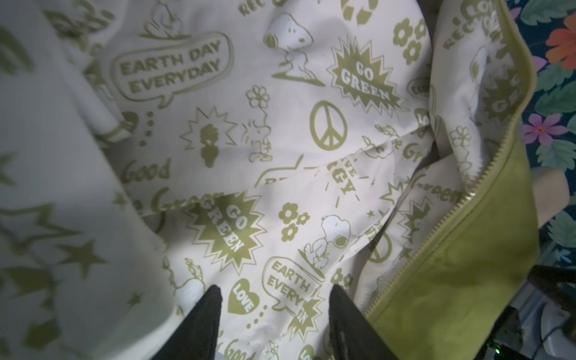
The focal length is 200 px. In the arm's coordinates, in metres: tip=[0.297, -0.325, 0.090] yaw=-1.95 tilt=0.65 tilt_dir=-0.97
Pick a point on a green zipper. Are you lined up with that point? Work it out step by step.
Green zipper: pixel (486, 174)
Where the gripper would land if lowered straight down: (241, 256)
Gap right in the picture ≈ 0.180 m
Gap up in the picture ≈ 0.060 m
Picture right, in the arm's axes = (cos(yaw), sin(yaw)) = (cos(-1.95), sin(-1.95)) = (-0.370, -0.929)
Picture up, in the arm's axes = (-sin(yaw), cos(yaw)) = (0.929, -0.370)
Move = gap right · picture right + gap up · picture up = 0.180 · (-0.370, -0.929) + 0.060 · (0.929, -0.370) = (-0.011, -0.189) m
New position = tip + move = (0.297, -0.325) + (-0.011, -0.189) = (0.286, -0.514) m
Length of the move = √((-0.011)² + (-0.189)²) = 0.189 m
Lined up (within 0.02 m)? 0.189 ≥ 0.02, so no
